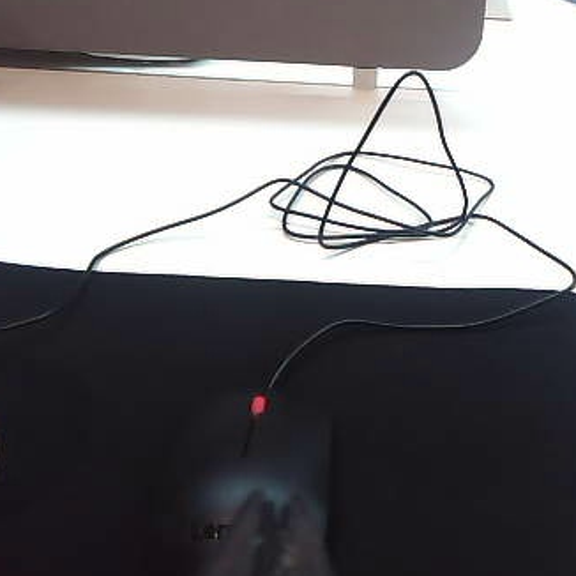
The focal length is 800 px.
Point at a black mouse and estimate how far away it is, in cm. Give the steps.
Pixel: (246, 442)
Edges: (170, 475), (327, 475)
Size in the image = 327 − 170 = 157 px
Actual size ≈ 5.4 cm
Depth = focal length × actual size ÷ size in the image = 800 × 5.4 ÷ 157 = 27.5 cm
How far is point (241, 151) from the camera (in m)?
0.60
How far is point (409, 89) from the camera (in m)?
0.73
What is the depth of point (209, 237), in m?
0.48
